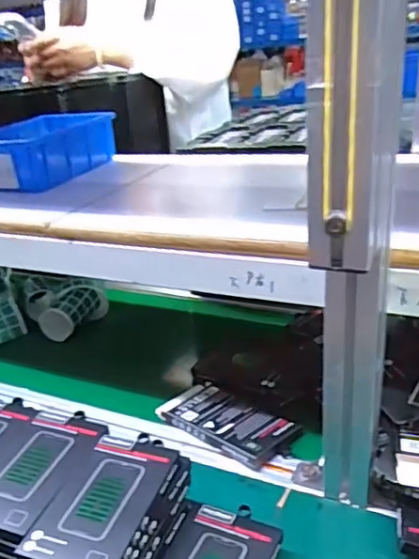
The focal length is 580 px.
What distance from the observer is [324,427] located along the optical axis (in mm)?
492

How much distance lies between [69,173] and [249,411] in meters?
0.385

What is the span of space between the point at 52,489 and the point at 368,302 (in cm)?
29.0

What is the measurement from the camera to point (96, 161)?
80.9cm

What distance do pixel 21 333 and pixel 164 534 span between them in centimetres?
50.9

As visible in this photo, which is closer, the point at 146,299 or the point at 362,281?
the point at 362,281

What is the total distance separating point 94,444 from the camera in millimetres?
494

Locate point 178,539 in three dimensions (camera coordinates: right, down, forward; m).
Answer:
(-0.025, 0.215, 0.458)

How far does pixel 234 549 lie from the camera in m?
0.449

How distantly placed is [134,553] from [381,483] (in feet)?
0.770

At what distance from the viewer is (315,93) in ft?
1.143

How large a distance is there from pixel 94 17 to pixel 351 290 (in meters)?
0.972

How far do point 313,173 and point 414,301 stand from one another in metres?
0.155

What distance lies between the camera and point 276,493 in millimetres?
534

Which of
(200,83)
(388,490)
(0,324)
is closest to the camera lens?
(388,490)

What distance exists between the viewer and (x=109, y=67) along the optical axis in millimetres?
1102

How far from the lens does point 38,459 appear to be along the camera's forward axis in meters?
0.481

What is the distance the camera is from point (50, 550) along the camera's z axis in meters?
0.398

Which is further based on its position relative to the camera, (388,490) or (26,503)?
(388,490)

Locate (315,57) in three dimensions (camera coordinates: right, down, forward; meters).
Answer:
(0.060, -0.125, 0.346)

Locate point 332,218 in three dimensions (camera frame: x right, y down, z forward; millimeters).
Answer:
(76, -37, 370)

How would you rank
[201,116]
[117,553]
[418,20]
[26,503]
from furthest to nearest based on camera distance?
[201,116]
[418,20]
[26,503]
[117,553]
